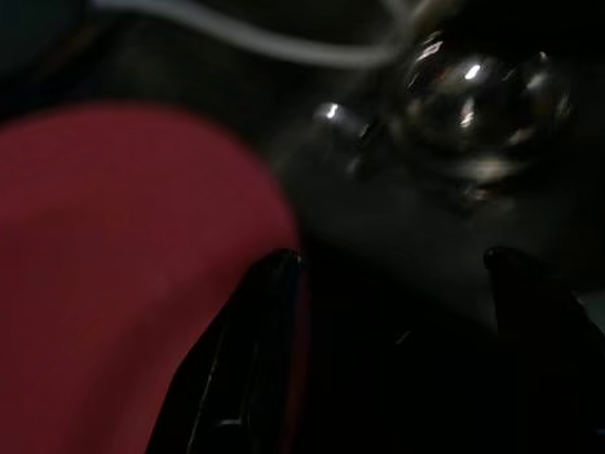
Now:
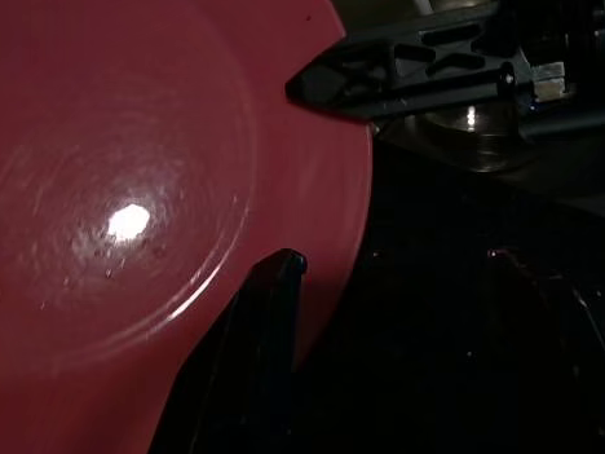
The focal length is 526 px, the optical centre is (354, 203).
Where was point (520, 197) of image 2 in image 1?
[467, 339]
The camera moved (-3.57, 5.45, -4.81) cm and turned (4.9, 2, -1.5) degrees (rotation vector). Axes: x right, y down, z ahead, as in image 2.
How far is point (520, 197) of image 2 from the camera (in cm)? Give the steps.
Same point in image 1: (467, 339)
Lens distortion: small
Without the rotation = (467, 339) rotated by (-4.9, -2, 1.5) degrees = (446, 390)
Shift in y = 390 − 197 = 193 px
Pixels from centre = 390 − 203 = 187 px
Depth = (focal length × move down − pixels from centre × move ahead) ÷ shift = (526 × 5.45 − 187 × (-4.81)) ÷ 193 = (2866.7 − (-899.47)) ÷ 193 = 3766.17 ÷ 193 = 19.5 cm
